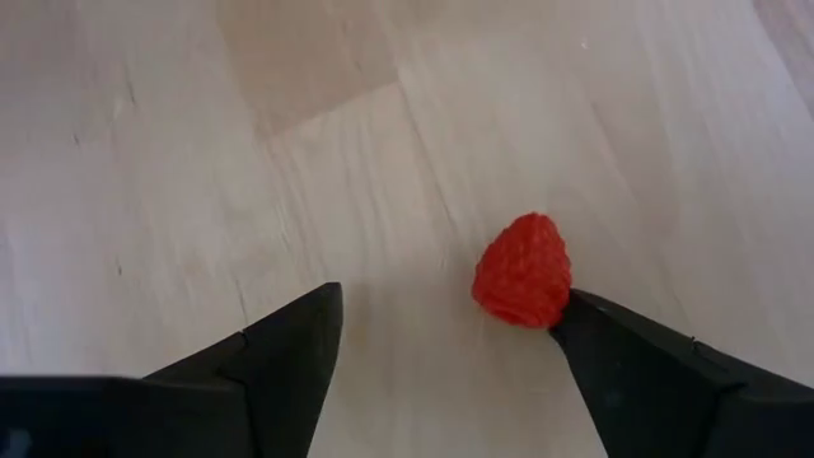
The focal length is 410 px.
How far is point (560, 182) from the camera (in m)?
0.104
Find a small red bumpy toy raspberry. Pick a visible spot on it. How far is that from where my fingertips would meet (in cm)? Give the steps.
Where the fingertips would meet: at (448, 305), depth ≈ 11.0 cm
Small red bumpy toy raspberry: at (522, 270), depth ≈ 9.0 cm
Forward = object depth - fingertip depth = 9.0 - 11.0 = -2.0 cm
Right of the fingertips ≈ 1.4 cm
Down from the fingertips ≈ -1.1 cm
Total distance = √(forward² + right² + down²) = √((-2.0)² + 1.4² + (-1.1)²) = 2.7 cm
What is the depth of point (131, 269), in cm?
12.0
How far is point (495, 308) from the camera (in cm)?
9.3
